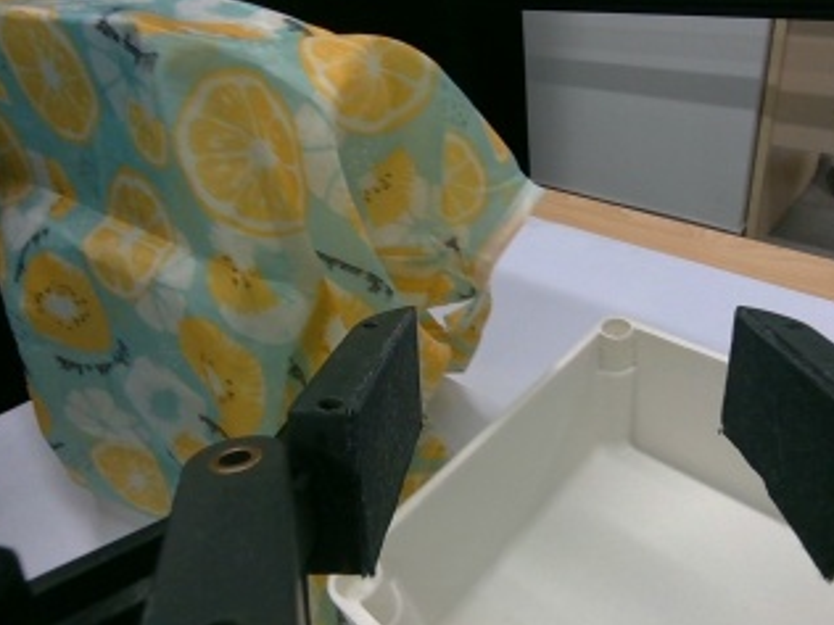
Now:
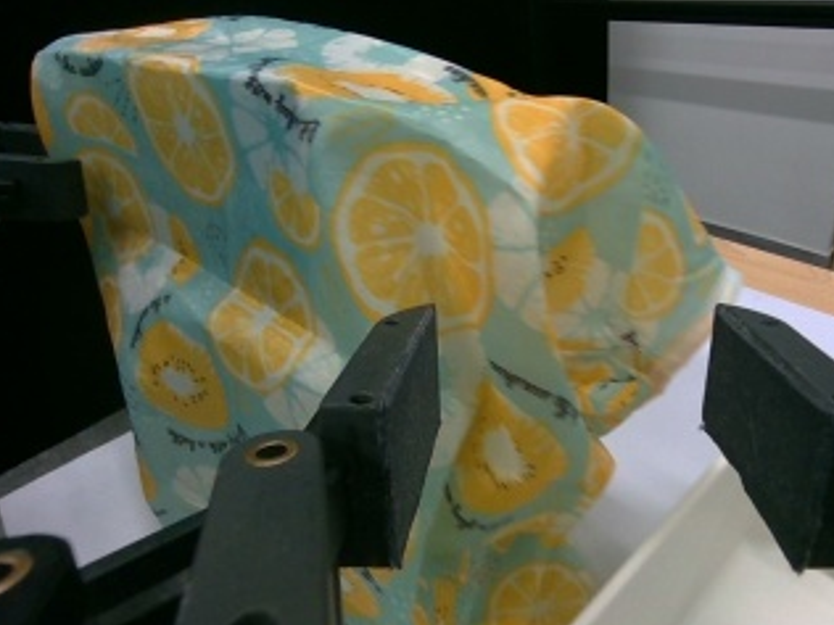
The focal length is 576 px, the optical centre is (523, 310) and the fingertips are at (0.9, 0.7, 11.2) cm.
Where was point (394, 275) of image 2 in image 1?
[232, 182]
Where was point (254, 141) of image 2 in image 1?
[111, 78]
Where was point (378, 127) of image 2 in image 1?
[206, 57]
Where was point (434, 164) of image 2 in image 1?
[253, 86]
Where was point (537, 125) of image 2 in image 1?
[337, 54]
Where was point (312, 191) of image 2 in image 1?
[158, 114]
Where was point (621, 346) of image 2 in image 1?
[447, 252]
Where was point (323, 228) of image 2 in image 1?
[169, 145]
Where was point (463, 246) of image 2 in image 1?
[283, 153]
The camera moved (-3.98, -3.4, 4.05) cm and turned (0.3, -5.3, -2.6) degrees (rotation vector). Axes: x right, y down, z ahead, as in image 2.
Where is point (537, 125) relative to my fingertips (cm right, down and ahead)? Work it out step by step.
Same point in image 1: (337, 54)
Lens distortion: small
Without the rotation = (337, 54) rotated by (-0.3, 5.3, 2.6) degrees = (406, 57)
Shift in x = 406 - 537 = -131 px
Pixels from centre = 406 - 523 = -117 px
Depth = (focal length × move right - pixels from centre × move ahead) / shift = (576 × (-3.98) - (-117) × 4.05) / (-131) = (-2292.48 - (-473.85)) / (-131) = -1818.63 / (-131) = 13.9 cm
Right of the camera = (x - centre x) × depth / focal length = (537 - 523) × 13.9 / 576 = 0.3 cm
Down from the camera = (y - centre y) × depth / focal length = (125 - 310) × 13.9 / 576 = -4.5 cm
From the fingertips = (right, down, depth) - fingertips = (0.3, -4.5, 13.9) - (0.9, 0.7, 11.2) = (-0.6, -5.2, 2.7) cm
Between the fingers? no
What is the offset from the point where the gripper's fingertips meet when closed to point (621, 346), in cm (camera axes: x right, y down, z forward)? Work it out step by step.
Same point in image 1: (447, 252)
Lens distortion: small
Without the rotation = (447, 252) rotated by (-0.3, 5.3, 2.6) degrees = (503, 253)
Shift in x = 503 - 621 = -118 px
Pixels from centre = 503 - 523 = -20 px
Depth = (focal length × move right - pixels from centre × move ahead) / shift = (576 × (-3.98) - (-20) × 4.05) / (-118) = (-2292.48 - (-81)) / (-118) = -2211.48 / (-118) = 18.7 cm
Right of the camera = (x - centre x) × depth / focal length = (621 - 523) × 18.7 / 576 = 3.2 cm
Down from the camera = (y - centre y) × depth / focal length = (346 - 310) × 18.7 / 576 = 1.2 cm
From the fingertips = (right, down, depth) - fingertips = (3.2, 1.2, 18.7) - (0.9, 0.7, 11.2) = (2.3, 0.5, 7.5) cm
Between the fingers? no
